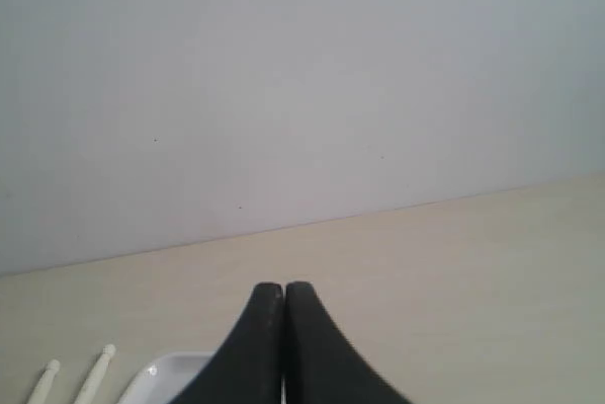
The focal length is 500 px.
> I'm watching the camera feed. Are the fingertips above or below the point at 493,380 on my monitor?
The fingertips appear above the point at 493,380 in the photo.
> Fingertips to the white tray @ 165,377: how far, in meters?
Estimated at 0.380 meters.
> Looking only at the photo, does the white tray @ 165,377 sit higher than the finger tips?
No.
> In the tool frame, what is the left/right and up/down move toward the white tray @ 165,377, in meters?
Go 0.102 meters left and 0.252 meters down.
